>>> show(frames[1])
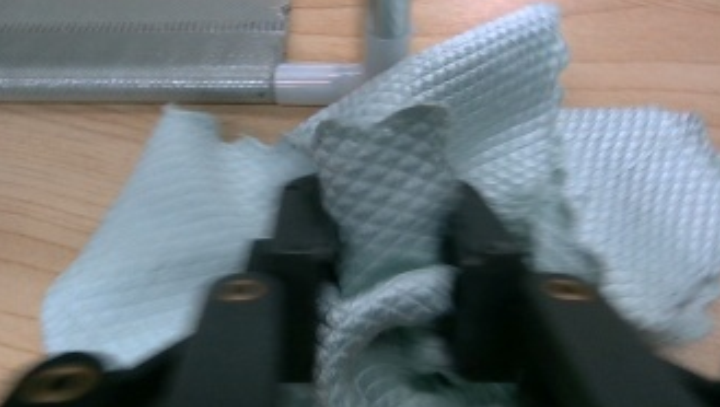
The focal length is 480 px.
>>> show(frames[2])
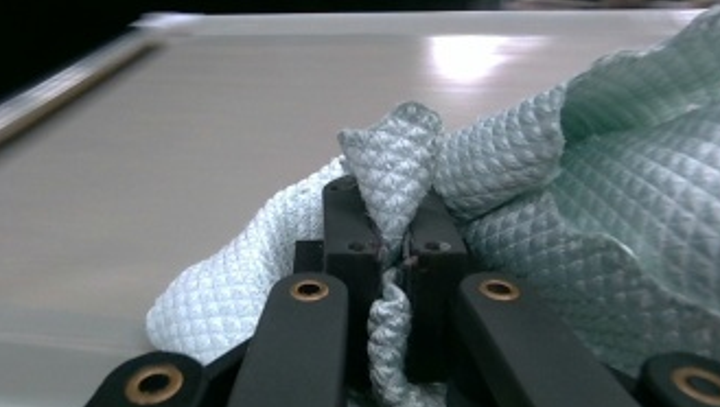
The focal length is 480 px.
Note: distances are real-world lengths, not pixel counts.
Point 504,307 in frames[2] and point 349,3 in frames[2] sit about 1.469 m from each other.
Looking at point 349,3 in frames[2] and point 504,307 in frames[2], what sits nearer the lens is point 504,307 in frames[2].
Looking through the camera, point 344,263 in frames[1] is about 0.085 m away.
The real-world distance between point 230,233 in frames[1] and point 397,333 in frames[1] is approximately 0.038 m.
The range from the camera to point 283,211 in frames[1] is 0.088 m.
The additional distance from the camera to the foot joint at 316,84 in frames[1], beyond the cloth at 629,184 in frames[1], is 0.035 m.
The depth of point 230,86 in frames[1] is 0.134 m.
